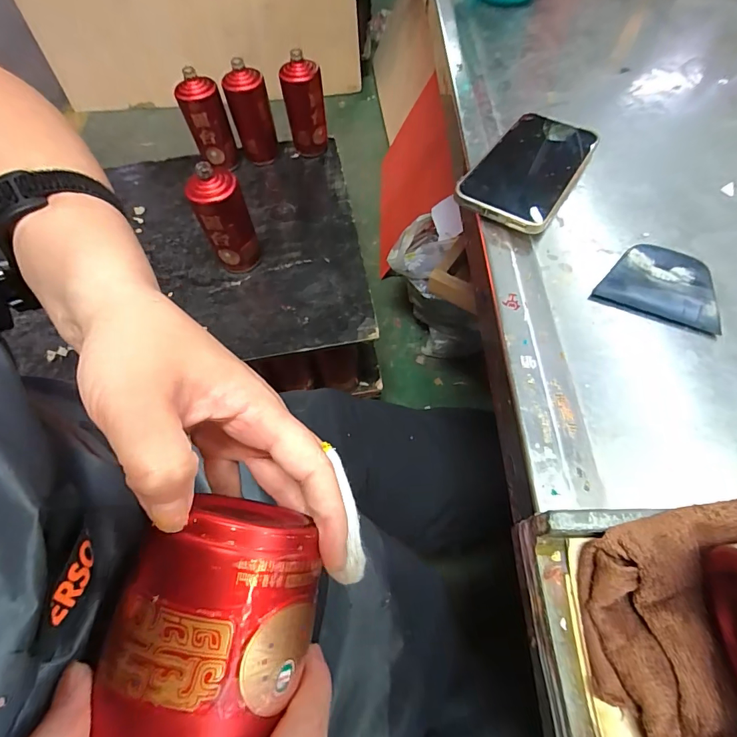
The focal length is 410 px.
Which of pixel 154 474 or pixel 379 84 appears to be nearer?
pixel 154 474

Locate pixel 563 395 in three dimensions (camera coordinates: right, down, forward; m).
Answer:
(0.119, 0.016, 0.253)

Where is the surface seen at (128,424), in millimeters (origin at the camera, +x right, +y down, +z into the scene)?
(-85, 20, 147)

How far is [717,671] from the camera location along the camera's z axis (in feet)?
0.511

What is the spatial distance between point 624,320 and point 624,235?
0.281 ft

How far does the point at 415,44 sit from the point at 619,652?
5.187 ft

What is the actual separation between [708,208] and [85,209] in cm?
45.2

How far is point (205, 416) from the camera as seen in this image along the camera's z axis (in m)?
0.178

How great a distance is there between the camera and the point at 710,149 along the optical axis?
1.247 ft

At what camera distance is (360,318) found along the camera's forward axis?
710mm

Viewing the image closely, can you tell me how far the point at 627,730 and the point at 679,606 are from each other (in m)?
0.052

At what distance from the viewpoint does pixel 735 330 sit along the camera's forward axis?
0.905 feet

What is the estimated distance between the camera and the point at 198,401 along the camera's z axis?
0.578ft

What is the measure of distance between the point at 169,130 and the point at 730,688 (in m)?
2.081

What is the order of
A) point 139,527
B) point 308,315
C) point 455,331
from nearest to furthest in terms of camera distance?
point 139,527
point 308,315
point 455,331

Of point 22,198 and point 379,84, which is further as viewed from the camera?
point 379,84

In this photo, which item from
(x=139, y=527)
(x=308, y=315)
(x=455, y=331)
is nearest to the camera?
(x=139, y=527)

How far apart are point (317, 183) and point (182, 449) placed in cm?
84.7

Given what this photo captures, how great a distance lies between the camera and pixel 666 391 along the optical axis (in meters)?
0.255

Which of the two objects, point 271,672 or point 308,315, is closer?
point 271,672

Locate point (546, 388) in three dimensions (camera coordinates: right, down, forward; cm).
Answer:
(10.9, 1.2, 25.2)

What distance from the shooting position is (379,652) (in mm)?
264

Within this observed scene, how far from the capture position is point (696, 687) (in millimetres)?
150
